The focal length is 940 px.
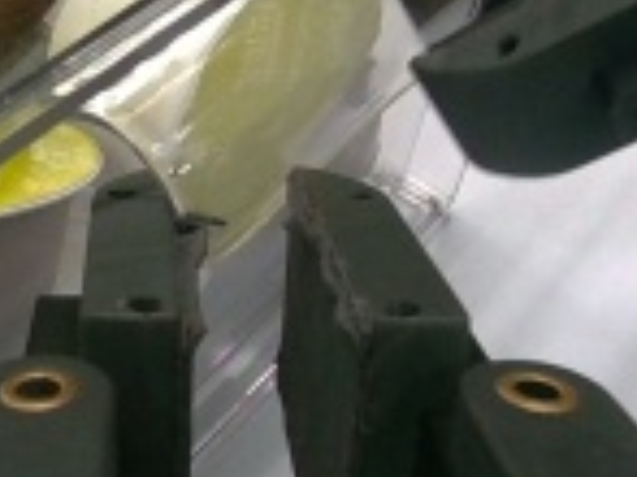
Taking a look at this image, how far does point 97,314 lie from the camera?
7.7 centimetres

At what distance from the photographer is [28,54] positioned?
0.448 ft

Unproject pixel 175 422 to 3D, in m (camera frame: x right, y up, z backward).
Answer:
(-0.012, -0.016, -0.079)

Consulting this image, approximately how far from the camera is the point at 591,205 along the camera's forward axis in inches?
9.29

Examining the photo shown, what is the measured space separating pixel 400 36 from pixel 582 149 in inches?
1.18

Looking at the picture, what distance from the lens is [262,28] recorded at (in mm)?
116

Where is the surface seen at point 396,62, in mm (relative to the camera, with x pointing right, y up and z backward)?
(11, 25, -139)

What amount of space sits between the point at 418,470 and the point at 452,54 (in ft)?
0.185

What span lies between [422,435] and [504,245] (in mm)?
152

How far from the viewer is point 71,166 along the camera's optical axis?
0.101 meters

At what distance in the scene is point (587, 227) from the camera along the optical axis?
0.231m

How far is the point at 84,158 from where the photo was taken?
0.102 metres

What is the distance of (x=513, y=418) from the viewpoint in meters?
0.071

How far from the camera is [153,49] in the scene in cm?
10.4

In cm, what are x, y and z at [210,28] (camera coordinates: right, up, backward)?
(-1.3, 2.5, -11.1)
